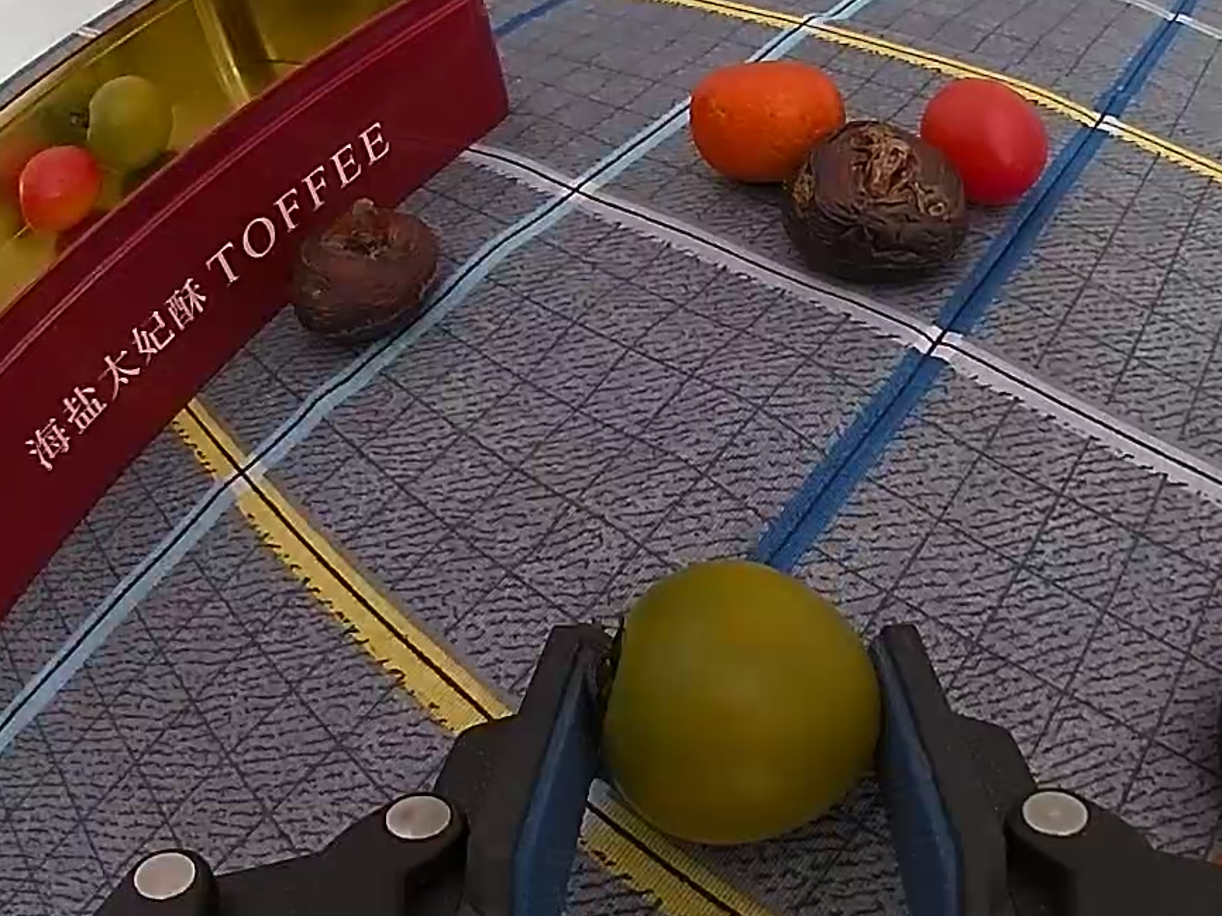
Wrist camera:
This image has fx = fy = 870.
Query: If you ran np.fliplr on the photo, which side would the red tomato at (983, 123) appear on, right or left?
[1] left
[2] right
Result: [1] left
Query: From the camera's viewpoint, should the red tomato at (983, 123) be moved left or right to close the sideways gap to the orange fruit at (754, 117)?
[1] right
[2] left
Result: [2] left
